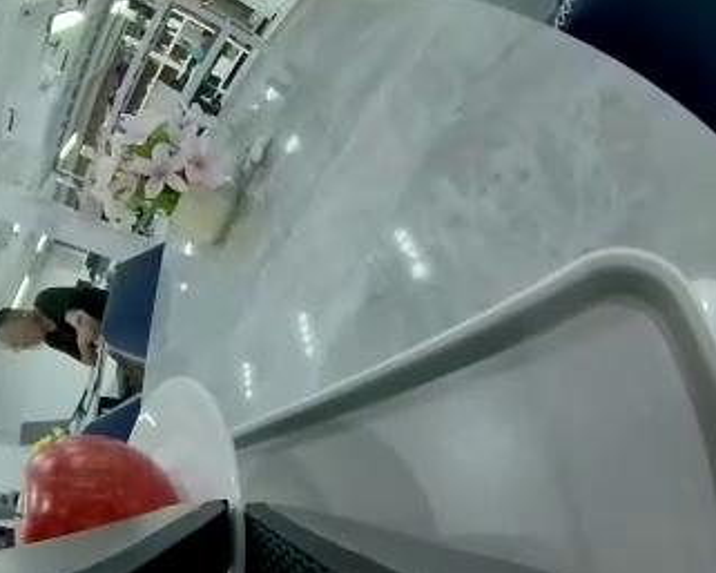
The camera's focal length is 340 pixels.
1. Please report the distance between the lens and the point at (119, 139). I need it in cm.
36.4cm
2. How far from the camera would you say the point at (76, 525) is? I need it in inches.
3.0in
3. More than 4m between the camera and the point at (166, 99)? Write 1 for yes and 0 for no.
0
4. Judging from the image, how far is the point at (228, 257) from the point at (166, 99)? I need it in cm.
241.3cm
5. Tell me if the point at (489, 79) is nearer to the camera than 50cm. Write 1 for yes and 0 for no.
1
